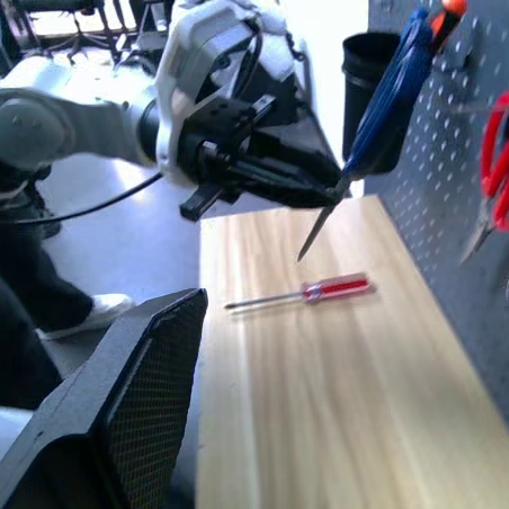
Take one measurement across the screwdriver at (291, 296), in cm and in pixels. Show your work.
Actual size: about 18.3 cm
Opposite edges: (227, 309), (369, 281)
Size in pixels = sqrt((369 - 227)^2 + (309 - 281)^2) = 145 px
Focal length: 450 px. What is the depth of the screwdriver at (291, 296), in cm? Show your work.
Depth = focal length * actual size / size in pixels = 450 * 18.3 / 145 = 56.8 cm
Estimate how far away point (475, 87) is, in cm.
38.3
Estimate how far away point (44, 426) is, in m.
0.058
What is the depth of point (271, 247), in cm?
64.8
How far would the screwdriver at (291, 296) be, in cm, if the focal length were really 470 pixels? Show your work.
Depth = focal length * actual size / size in pixels = 470 * 18.3 / 145 = 59.3 cm
